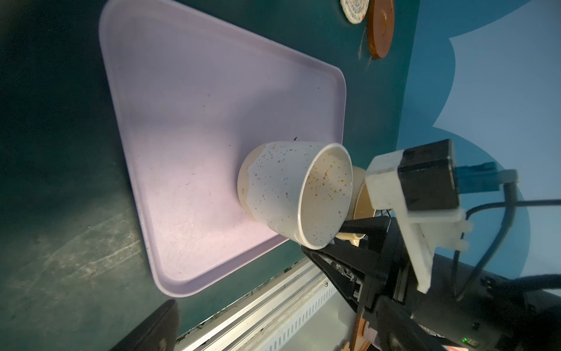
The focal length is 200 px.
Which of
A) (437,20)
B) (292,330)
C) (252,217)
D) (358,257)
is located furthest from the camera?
(437,20)

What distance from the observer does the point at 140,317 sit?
169mm

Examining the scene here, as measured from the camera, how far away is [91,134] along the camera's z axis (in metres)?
0.126

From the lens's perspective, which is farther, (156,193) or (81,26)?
(156,193)

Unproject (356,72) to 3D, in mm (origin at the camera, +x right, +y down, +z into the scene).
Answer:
(144, -202, 353)

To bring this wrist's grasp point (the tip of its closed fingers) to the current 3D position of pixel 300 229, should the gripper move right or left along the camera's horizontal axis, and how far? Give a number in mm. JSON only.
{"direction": "right", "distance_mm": 20}

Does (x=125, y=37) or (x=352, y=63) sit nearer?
(x=125, y=37)

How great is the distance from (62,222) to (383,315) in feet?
0.620

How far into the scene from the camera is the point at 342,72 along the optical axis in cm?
31.9

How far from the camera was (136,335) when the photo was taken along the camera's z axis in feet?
0.232

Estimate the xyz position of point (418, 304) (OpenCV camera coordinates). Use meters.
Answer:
(0.113, 0.082, 0.155)

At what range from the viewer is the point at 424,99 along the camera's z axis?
57.6 centimetres

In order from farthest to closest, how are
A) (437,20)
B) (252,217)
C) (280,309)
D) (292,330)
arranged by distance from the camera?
(437,20) → (292,330) → (280,309) → (252,217)

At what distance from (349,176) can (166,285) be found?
19.8 cm

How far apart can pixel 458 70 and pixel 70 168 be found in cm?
78.8

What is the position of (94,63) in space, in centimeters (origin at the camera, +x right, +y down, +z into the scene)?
(-11.2, -7.5, 12.1)

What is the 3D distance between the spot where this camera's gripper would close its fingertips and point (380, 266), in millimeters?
118

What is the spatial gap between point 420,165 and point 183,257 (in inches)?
7.78

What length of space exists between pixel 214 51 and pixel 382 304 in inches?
8.09

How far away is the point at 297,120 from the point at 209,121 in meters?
0.125

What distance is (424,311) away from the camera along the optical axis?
154 mm

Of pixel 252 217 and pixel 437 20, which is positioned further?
pixel 437 20

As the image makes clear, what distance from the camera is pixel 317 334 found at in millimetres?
446

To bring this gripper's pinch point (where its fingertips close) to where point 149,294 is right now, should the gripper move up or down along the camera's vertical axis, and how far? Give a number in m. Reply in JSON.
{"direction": "down", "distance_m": 0.031}

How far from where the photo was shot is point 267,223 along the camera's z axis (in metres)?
0.195

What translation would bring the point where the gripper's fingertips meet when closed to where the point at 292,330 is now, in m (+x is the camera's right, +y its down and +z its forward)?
(0.030, 0.182, 0.266)

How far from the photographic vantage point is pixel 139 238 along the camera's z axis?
157 mm
